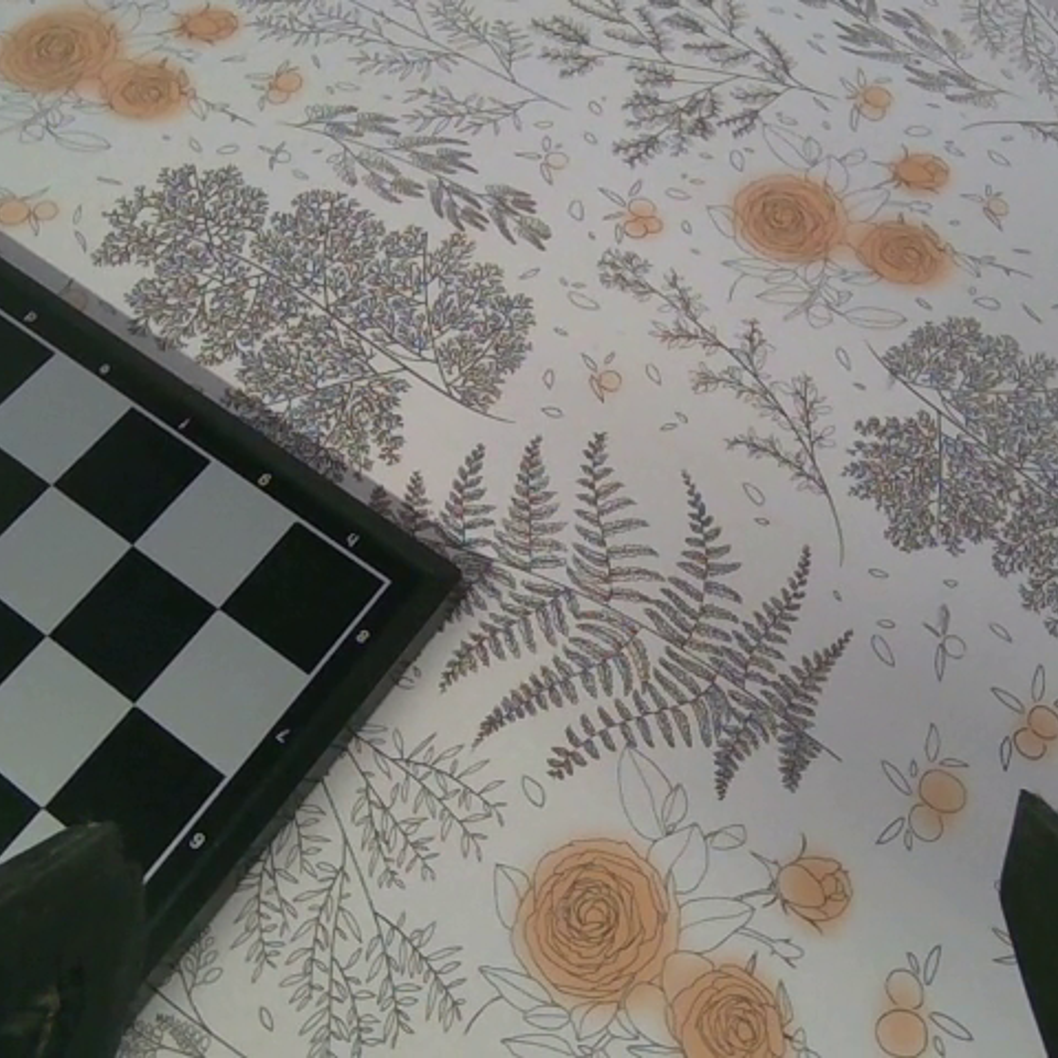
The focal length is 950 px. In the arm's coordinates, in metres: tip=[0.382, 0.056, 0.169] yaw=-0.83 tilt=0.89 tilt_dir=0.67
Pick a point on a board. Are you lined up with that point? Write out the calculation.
Board: pixel (27, 616)
Spot straight below the gripper: (550, 940)
Gap right in the image ~ -0.141 m
Gap up in the image ~ 0.077 m
Image right, in the arm's axes = (cos(yaw), sin(yaw)) = (cos(-0.83), sin(-0.83)) = (0.675, -0.738)
Image up, in the arm's axes = (-sin(yaw), cos(yaw)) = (0.738, 0.675)
Move = gap right * image right + gap up * image up = -0.141 * (0.675, -0.738) + 0.077 * (0.738, 0.675) = (-0.038, 0.156) m
New position = tip + move = (0.382, 0.056) + (-0.038, 0.156) = (0.344, 0.212) m
Length of the move = sqrt((-0.038)**2 + 0.156**2) = 0.161 m
Lined up (within 0.02 m)? 0.161 >= 0.02, so no
